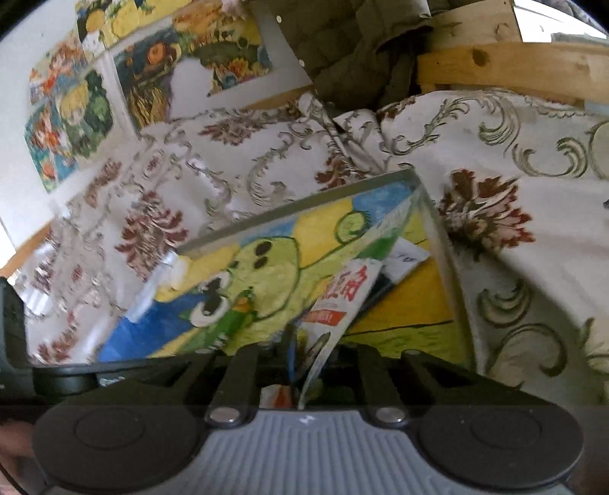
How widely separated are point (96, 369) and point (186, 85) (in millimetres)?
973

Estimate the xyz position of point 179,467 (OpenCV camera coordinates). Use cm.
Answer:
(-2.3, 3.6, 3.6)

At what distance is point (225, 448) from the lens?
4.4cm

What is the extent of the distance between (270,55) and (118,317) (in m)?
0.89

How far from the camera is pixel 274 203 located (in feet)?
1.33

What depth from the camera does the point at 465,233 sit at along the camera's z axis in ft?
0.56

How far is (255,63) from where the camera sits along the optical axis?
0.76m

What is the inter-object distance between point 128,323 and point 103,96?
0.96 meters

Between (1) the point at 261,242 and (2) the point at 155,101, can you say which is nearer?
(1) the point at 261,242

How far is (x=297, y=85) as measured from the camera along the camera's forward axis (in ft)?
2.68

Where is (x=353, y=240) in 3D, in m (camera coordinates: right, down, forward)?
(0.044, -0.024, 0.275)

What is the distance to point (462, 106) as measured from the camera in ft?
0.77

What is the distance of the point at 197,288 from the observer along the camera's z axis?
1.123ft

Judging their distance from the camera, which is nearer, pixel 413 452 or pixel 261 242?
pixel 413 452

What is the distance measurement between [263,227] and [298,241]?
2.45 inches

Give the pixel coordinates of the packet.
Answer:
[339,305]

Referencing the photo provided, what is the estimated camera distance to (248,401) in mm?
60

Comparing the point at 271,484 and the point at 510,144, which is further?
the point at 510,144
